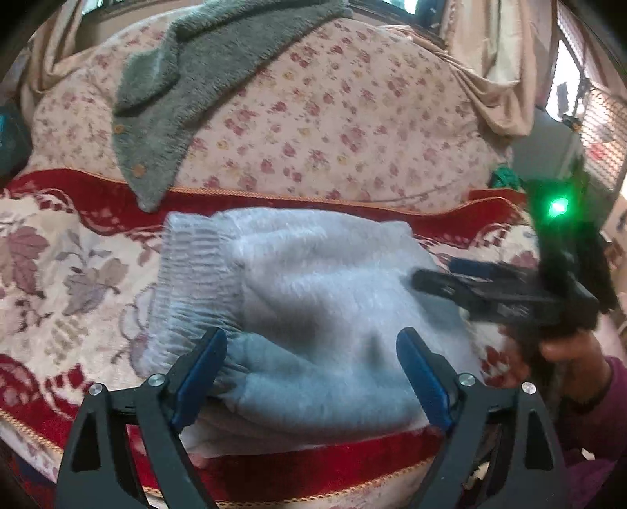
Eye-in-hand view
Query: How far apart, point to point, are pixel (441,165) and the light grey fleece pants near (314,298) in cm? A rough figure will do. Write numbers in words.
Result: sixty-five centimetres
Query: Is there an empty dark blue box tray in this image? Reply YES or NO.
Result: NO
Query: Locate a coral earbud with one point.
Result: not in this picture
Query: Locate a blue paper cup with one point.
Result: not in this picture
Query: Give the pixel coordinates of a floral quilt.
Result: (353,118)
